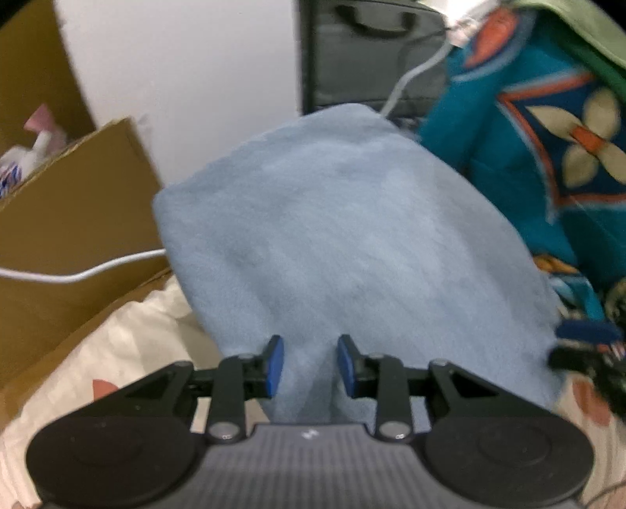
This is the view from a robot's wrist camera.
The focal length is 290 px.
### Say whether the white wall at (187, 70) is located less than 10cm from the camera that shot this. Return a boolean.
False

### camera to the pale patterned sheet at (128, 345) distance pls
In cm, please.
24.5

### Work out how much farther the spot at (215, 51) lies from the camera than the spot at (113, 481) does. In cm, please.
16.8

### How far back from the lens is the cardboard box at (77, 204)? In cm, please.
18.3

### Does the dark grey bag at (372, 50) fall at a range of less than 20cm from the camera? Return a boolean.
False

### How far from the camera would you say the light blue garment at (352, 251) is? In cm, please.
16.1

